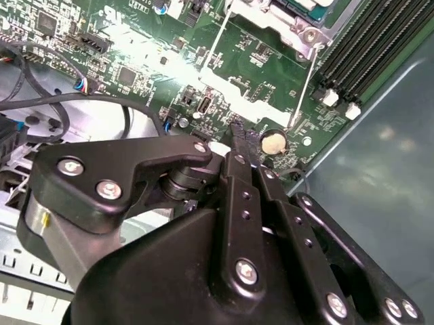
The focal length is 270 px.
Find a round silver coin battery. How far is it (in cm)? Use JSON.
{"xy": [275, 142], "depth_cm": 21.6}
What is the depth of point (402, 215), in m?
0.15
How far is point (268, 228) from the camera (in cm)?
9.7
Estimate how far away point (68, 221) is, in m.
0.07
